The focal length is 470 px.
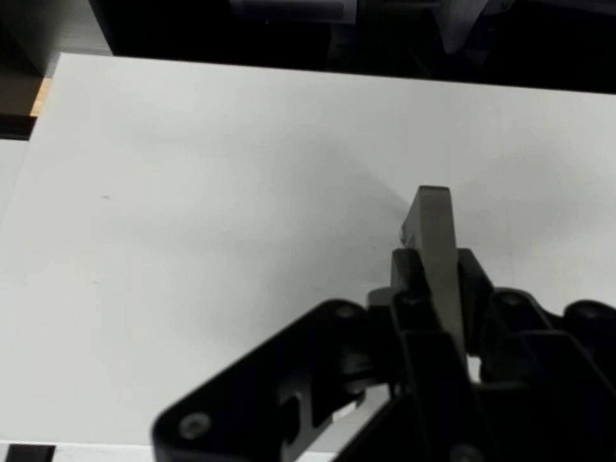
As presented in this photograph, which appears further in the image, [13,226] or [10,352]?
[13,226]

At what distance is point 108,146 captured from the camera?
8.61 inches

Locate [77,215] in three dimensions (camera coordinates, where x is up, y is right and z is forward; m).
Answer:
(0.006, -0.094, 0.203)

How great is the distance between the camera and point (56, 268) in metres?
0.192

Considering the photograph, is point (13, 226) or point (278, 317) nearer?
point (278, 317)

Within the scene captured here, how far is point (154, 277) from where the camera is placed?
189 mm

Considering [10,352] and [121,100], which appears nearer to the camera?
[10,352]

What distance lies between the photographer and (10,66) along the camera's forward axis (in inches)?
29.02

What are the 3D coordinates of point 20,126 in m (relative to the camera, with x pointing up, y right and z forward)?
(0.067, -0.181, 0.316)

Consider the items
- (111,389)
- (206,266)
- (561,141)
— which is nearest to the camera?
(111,389)

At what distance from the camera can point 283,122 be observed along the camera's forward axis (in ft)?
0.734

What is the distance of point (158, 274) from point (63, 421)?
5.8 cm

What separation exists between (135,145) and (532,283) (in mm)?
182

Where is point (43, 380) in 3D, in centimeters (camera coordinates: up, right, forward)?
(-5.2, -9.1, 17.2)

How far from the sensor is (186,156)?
0.706ft

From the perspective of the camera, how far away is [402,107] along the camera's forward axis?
8.96 inches

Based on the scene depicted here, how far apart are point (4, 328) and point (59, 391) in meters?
0.033

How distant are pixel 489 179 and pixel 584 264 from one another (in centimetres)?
5.4

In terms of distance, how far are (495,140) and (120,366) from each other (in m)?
0.186

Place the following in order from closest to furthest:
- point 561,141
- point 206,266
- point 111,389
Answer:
point 111,389 < point 206,266 < point 561,141

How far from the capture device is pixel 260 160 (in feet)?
0.701

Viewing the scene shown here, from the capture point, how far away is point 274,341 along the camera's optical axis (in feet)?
0.355

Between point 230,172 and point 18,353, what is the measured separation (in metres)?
0.103
